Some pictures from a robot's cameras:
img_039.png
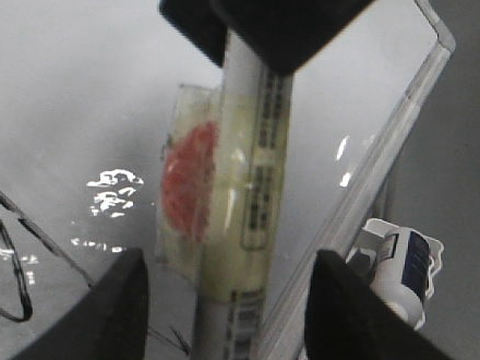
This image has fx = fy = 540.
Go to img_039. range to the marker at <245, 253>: 4.3 inches
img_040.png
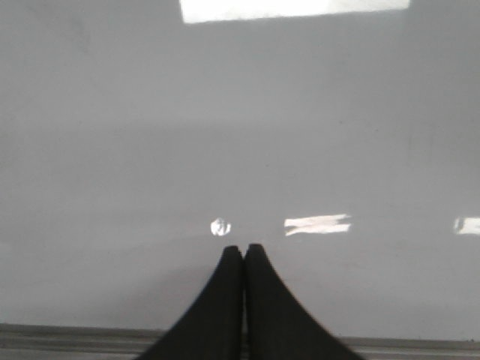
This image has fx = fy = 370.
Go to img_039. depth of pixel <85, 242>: 7.8 inches
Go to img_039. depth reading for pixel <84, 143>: 8.3 inches
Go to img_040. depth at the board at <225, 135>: 5.8 inches
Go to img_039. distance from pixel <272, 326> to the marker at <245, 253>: 5.7 inches
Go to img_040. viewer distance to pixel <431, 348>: 5.4 inches
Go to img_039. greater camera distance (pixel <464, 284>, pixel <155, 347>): pixel <464, 284>
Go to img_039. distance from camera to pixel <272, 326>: 9.6 inches
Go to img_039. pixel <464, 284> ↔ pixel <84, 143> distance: 63.2 inches
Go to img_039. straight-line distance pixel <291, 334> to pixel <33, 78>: 6.0 inches
